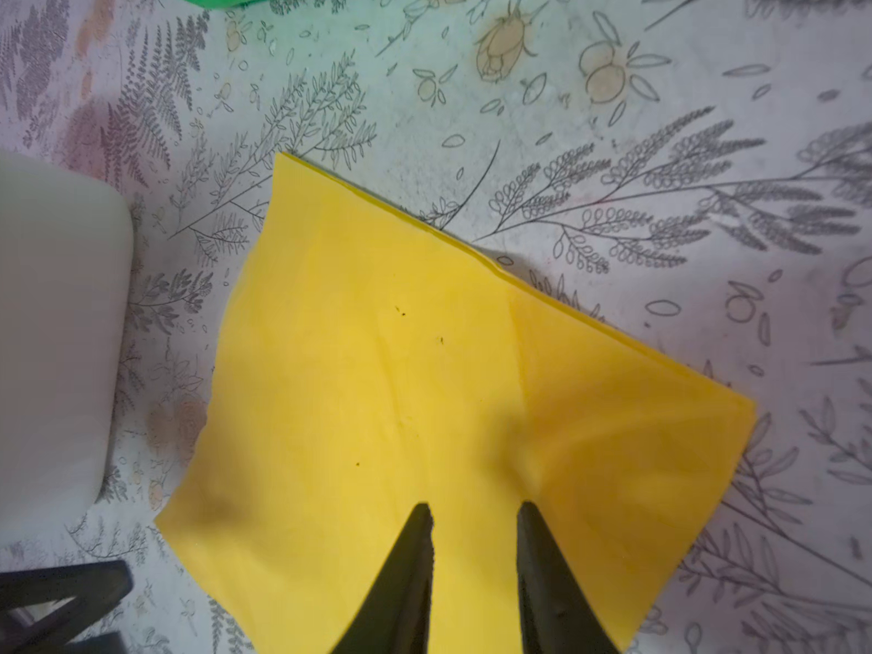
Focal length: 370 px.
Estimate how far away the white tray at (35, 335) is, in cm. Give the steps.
True size ≈ 20.9 cm
Edges: (41, 161), (41, 533)
Size in the image = 533 − 161 = 372 px
Depth = focal length × true size / size in the image = 370 × 20.9 / 372 = 20.8 cm
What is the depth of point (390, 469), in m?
0.134
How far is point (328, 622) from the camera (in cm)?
14.7
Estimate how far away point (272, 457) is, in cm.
16.5
